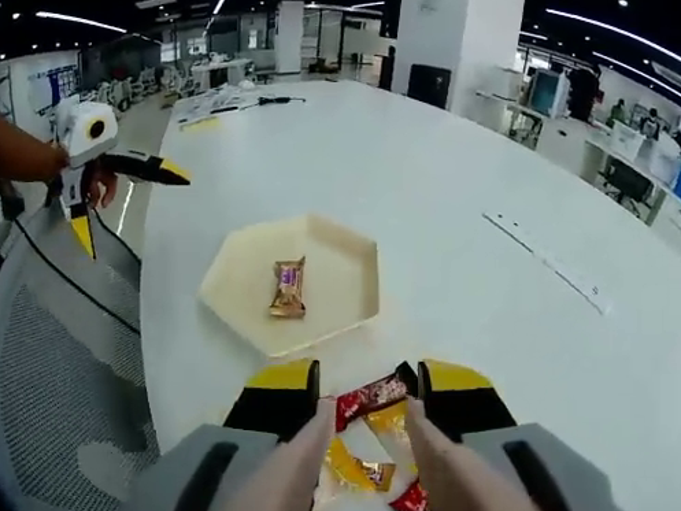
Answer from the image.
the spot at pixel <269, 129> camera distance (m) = 0.81
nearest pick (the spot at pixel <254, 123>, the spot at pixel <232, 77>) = spot at pixel <254, 123>
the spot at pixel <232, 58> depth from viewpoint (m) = 4.75
